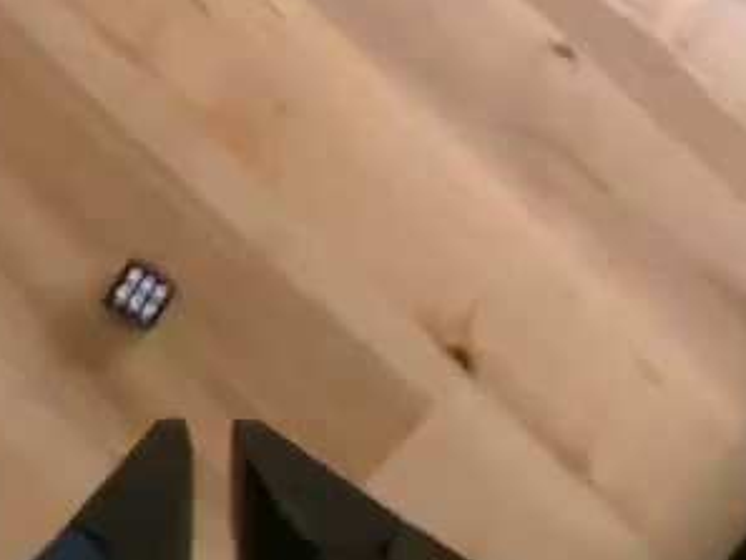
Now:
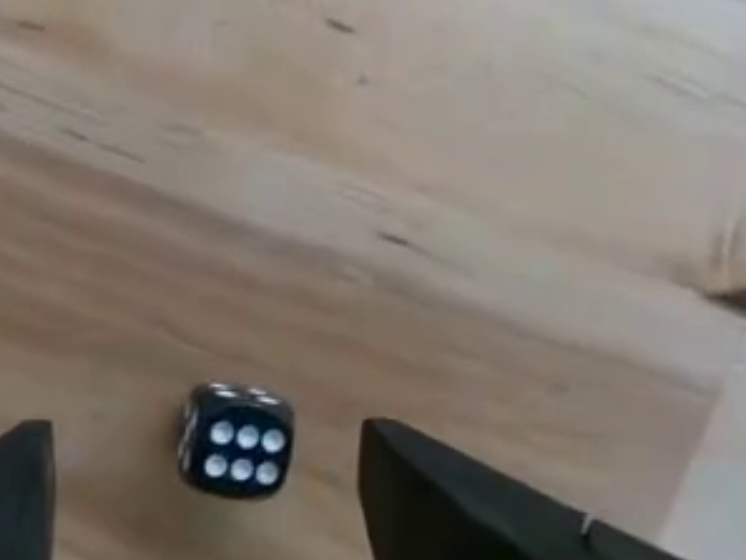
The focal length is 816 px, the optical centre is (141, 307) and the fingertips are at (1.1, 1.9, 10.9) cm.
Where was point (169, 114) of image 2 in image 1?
[176, 117]
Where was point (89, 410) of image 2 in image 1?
[65, 252]
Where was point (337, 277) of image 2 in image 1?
[233, 239]
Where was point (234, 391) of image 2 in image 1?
[150, 262]
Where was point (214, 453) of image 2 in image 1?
[124, 284]
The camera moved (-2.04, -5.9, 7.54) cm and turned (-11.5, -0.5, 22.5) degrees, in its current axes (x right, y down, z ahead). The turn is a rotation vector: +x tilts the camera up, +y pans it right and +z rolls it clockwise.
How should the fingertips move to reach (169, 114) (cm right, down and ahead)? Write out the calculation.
Same point in image 1: (176, 117)
Lens distortion: small
With the camera's turn undone = (176, 117) rotated by (11.5, 0.5, -22.5) degrees = (72, -63)
Parallax in y = -63 - 114 = -177 px
Pixels from centre = -63 - 307 = -370 px
Depth = (focal length * move down - pixels from centre * move ahead) / parallax = (816 * (-5.9) - (-370) * 7.54) / (-177) = (-4814.4 - (-2789.8)) / (-177) = -2024.6 / (-177) = 11.4 cm
Right of the camera = (x - centre x) * depth / focal length = (169 - 141) * 11.4 / 816 = 0.4 cm
Down from the camera = (y - centre y) * depth / focal length = (114 - 307) * 11.4 / 816 = -2.7 cm
Offset = (right, down, depth) - fingertips = (0.4, -2.7, 11.4) - (1.1, 1.9, 10.9) = (-0.7, -4.6, 0.5) cm
Between the fingers? no
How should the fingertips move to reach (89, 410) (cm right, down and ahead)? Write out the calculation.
Same point in image 1: (65, 252)
Lens distortion: small
With the camera's turn undone = (65, 252) rotated by (11.5, 0.5, -22.5) degrees = (22, 121)
Parallax in y = 121 - 410 = -289 px
Pixels from centre = 121 - 307 = -186 px
Depth = (focal length * move down - pixels from centre * move ahead) / parallax = (816 * (-5.9) - (-186) * 7.54) / (-289) = (-4814.4 - (-1402.44)) / (-289) = -3411.96 / (-289) = 11.8 cm
Right of the camera = (x - centre x) * depth / focal length = (89 - 141) * 11.8 / 816 = -0.8 cm
Down from the camera = (y - centre y) * depth / focal length = (410 - 307) * 11.8 / 816 = 1.5 cm
Offset = (right, down, depth) - fingertips = (-0.8, 1.5, 11.8) - (1.1, 1.9, 10.9) = (-1.9, -0.4, 0.9) cm
Between the fingers? maybe
